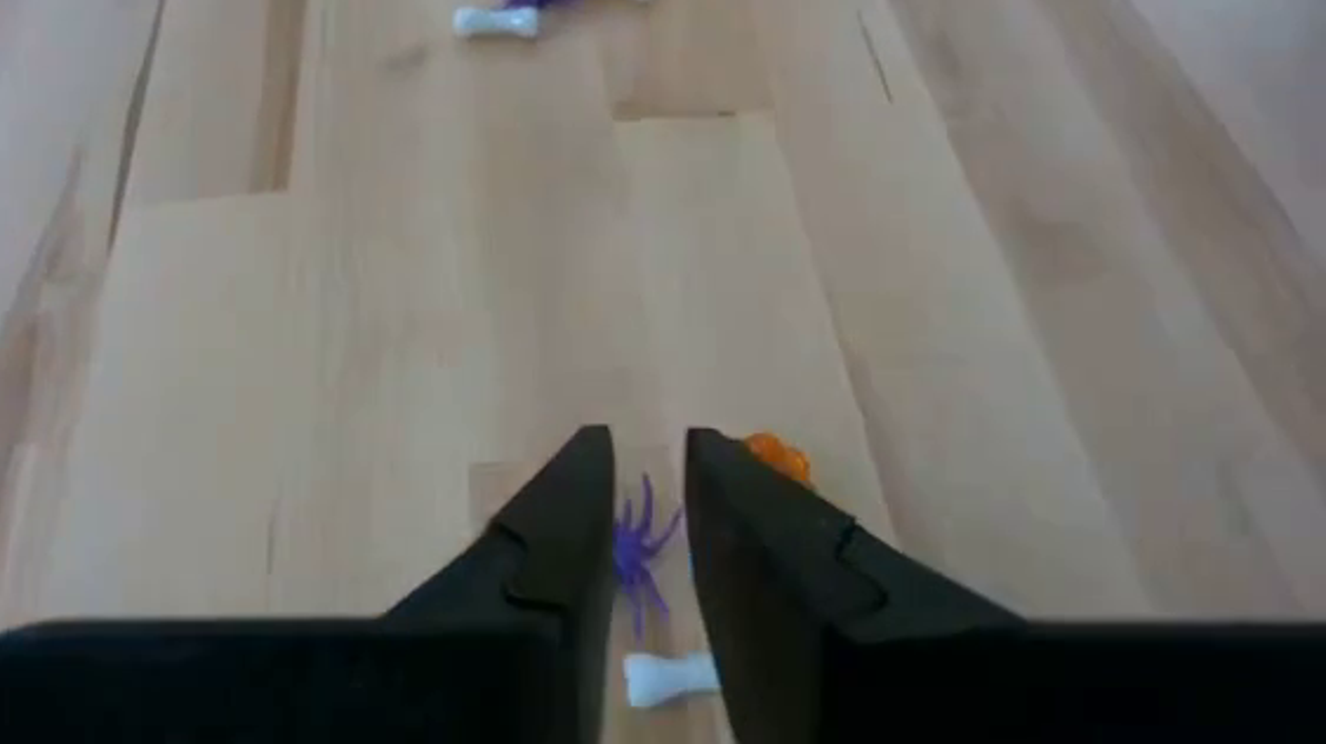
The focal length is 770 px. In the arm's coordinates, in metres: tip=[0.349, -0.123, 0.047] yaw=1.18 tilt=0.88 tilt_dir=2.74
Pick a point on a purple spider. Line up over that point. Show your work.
Purple spider: pixel (644, 545)
Spot straight below the gripper: (628, 552)
Error right in the image ≈ 0.003 m
Error up in the image ≈ 0.001 m
Image right, in the arm's axes = (cos(yaw), sin(yaw)) = (cos(1.18), sin(1.18)) = (0.381, 0.925)
Image up, in the arm's axes = (-sin(yaw), cos(yaw)) = (-0.925, 0.381)
Move = error right × image right + error up × image up = 0.003 × (0.381, 0.925) + 0.001 × (-0.925, 0.381) = (0.000, 0.003) m
Target = tip + move = (0.349, -0.123) + (0.000, 0.003) = (0.349, -0.120) m
Length of the move = √(0.000² + 0.003²) = 0.003 m
Lined up before moving (within 0.02 m)? 0.003 < 0.02, so yes
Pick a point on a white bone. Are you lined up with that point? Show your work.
White bone: pixel (667, 681)
Spot straight below the gripper: (628, 552)
Error right in the image ≈ 0.007 m
Error up in the image ≈ -0.024 m
Image right, in the arm's axes = (cos(yaw), sin(yaw)) = (cos(1.18), sin(1.18)) = (0.381, 0.925)
Image up, in the arm's axes = (-sin(yaw), cos(yaw)) = (-0.925, 0.381)
Move = error right × image right + error up × image up = 0.007 × (0.381, 0.925) + (-0.024) × (-0.925, 0.381) = (0.025, -0.003) m
Target = tip + move = (0.349, -0.123) + (0.025, -0.003) = (0.374, -0.126) m
Length of the move = √(0.025² + (-0.003)²) = 0.025 m
Lined up (within 0.02 m)? 0.025 ≥ 0.02, so no
